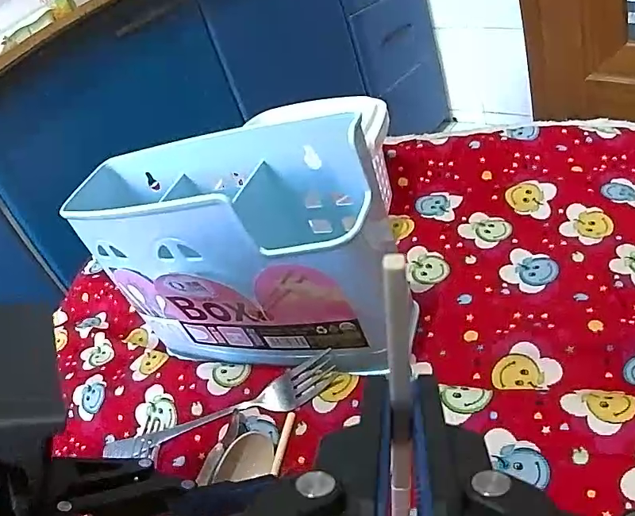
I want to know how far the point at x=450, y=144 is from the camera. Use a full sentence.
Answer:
By my estimate, the point at x=450, y=144 is 15.7 inches from the camera.
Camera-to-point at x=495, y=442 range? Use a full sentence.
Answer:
From the lens, the point at x=495, y=442 is about 8.1 inches away.
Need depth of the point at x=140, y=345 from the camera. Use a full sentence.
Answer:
From where the picture was taken, the point at x=140, y=345 is about 14.4 inches away.
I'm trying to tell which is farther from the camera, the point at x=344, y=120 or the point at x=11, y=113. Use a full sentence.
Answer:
Between the point at x=344, y=120 and the point at x=11, y=113, the object deeper in the scene is the point at x=11, y=113.
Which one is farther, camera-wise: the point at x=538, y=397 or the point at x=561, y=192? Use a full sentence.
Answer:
Of the point at x=538, y=397 and the point at x=561, y=192, the one sitting further away is the point at x=561, y=192.
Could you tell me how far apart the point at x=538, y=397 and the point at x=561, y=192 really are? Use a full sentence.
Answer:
The point at x=561, y=192 lies at a distance from the point at x=538, y=397 of about 7.0 inches.
